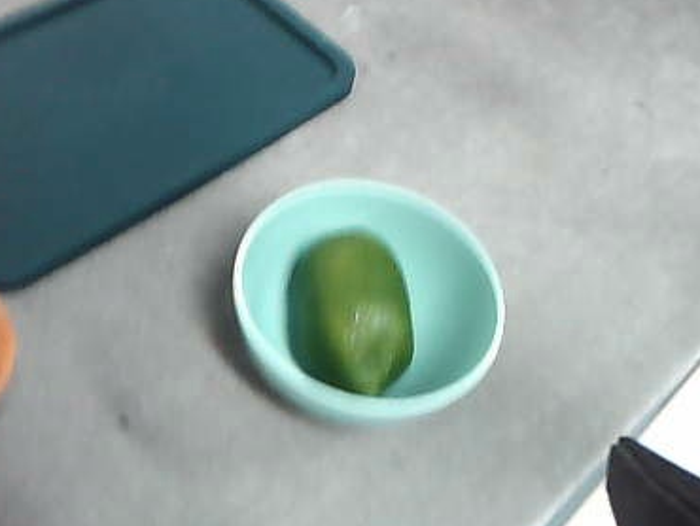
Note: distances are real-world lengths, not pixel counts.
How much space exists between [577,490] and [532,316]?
0.305ft

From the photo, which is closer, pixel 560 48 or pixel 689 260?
pixel 689 260

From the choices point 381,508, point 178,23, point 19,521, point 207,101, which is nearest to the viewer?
point 19,521

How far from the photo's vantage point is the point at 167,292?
418mm

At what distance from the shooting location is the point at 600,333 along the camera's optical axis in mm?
457

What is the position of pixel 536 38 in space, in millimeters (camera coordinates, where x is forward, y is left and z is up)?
(592, -126, 152)

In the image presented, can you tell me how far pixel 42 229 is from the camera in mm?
418

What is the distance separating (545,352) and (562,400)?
27mm

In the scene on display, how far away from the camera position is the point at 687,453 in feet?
1.407

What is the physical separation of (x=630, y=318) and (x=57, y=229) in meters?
0.301

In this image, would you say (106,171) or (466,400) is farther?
(106,171)

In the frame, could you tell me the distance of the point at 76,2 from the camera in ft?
1.703

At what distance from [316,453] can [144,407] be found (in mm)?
80

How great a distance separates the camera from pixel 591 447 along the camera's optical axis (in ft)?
1.366

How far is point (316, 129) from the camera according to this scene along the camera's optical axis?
1.648ft

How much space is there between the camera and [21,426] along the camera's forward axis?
363 millimetres

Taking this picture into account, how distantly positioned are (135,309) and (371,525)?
0.149 m

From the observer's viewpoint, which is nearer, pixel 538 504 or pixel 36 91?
pixel 538 504

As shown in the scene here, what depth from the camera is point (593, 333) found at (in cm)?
45.6

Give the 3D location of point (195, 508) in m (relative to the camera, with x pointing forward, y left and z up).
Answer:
(0.359, 0.065, -0.103)

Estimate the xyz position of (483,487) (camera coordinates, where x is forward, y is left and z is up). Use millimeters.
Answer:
(393, -60, -101)

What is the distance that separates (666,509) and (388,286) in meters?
0.289

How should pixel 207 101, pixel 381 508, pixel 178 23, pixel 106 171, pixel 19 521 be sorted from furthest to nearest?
1. pixel 178 23
2. pixel 207 101
3. pixel 106 171
4. pixel 381 508
5. pixel 19 521
